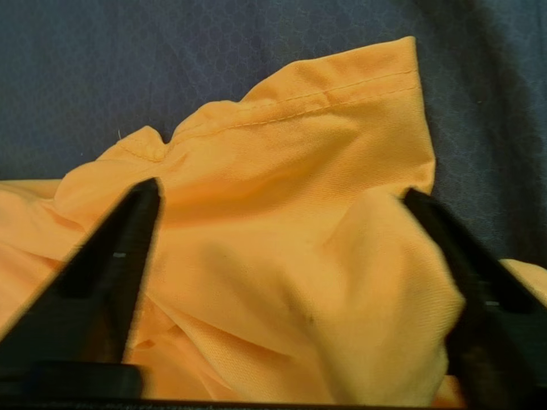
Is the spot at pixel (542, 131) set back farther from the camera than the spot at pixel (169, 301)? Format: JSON {"estimate": false}
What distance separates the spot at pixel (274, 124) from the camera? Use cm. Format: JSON {"estimate_cm": 14.9}
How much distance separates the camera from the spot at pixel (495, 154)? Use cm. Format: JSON {"estimate_cm": 13.4}
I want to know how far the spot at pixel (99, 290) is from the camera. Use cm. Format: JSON {"estimate_cm": 7.5}
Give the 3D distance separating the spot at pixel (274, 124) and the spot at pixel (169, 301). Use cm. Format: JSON {"estimate_cm": 8.5}
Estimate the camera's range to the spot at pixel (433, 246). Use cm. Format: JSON {"estimate_cm": 9.6}
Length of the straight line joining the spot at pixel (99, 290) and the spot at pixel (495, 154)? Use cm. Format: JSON {"estimate_cm": 13.4}
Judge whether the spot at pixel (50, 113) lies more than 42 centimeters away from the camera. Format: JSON {"estimate": false}
